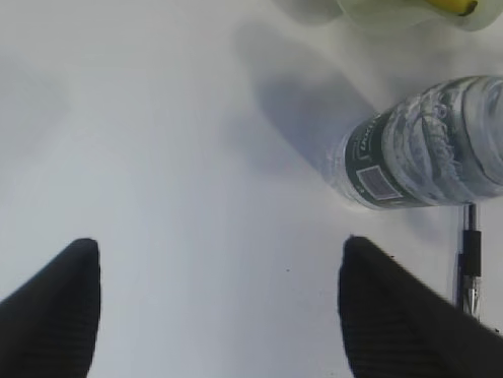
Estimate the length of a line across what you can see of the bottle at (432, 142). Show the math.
Physical size: about 5.6 cm
Opposite edges: (430, 89), (436, 205)
Apparent size = sqrt((436 - 430)^2 + (205 - 89)^2) = 116 px
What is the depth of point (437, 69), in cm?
36.0
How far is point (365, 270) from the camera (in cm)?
10.1
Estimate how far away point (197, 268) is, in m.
0.315
